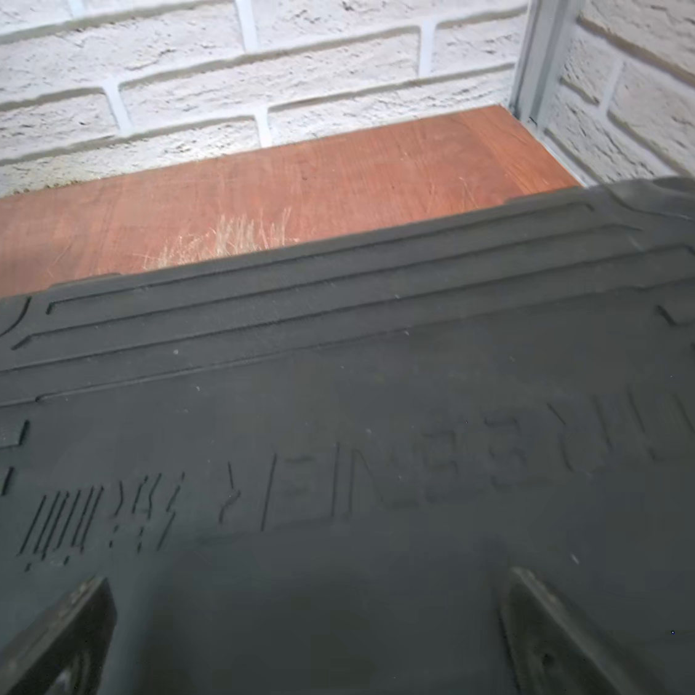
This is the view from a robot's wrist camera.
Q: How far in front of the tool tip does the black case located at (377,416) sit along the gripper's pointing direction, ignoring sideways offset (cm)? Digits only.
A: 5.0
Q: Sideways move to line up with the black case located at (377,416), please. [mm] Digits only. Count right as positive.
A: 20
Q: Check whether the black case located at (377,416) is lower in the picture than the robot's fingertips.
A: no
